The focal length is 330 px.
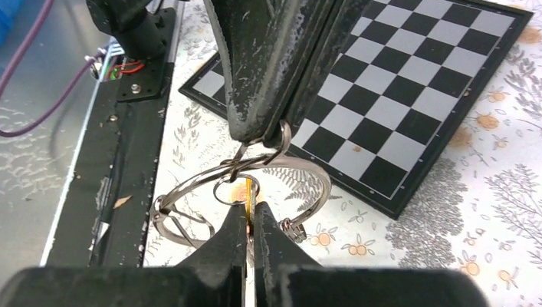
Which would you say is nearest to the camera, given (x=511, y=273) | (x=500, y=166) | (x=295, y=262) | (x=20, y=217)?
(x=295, y=262)

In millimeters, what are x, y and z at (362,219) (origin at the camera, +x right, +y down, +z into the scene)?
(93, 68, 339)

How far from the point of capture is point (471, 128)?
14.65 inches

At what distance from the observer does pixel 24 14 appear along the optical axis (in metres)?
0.671

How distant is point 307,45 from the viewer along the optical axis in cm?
9.1

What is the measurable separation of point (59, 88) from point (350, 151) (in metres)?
0.477

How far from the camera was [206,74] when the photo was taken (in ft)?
1.494

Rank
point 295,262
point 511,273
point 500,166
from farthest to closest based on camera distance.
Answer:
1. point 500,166
2. point 511,273
3. point 295,262

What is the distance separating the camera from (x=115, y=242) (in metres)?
0.368

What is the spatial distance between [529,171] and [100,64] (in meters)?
0.599

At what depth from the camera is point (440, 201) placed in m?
0.336

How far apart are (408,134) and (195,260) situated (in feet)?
1.067

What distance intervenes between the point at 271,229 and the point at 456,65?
1.244 feet

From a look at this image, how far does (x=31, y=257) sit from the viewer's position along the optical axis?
1.223 ft

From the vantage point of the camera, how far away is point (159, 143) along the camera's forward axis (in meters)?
0.432

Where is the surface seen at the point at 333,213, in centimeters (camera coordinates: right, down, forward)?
(6.5, 6.3, 34.7)

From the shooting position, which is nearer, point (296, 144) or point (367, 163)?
point (367, 163)

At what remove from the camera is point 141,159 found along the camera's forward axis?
42.3cm

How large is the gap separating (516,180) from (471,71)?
13.0 cm

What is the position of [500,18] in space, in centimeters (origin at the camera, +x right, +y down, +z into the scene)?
(27.6, -16.3, 42.0)

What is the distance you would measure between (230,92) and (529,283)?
0.324 meters

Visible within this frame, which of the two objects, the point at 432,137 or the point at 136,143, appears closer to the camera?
the point at 432,137
